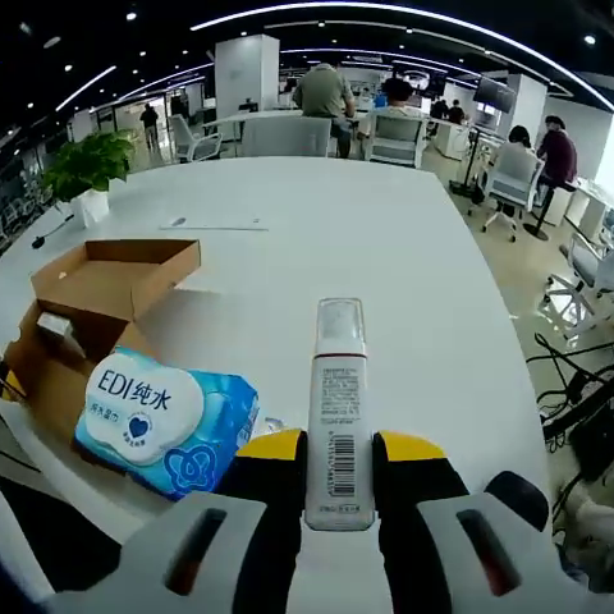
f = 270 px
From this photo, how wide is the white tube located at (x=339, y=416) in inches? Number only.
0.9
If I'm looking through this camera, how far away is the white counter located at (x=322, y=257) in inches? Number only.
18.2
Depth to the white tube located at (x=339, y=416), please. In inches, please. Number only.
4.0
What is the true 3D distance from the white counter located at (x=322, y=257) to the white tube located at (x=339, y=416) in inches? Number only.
15.2
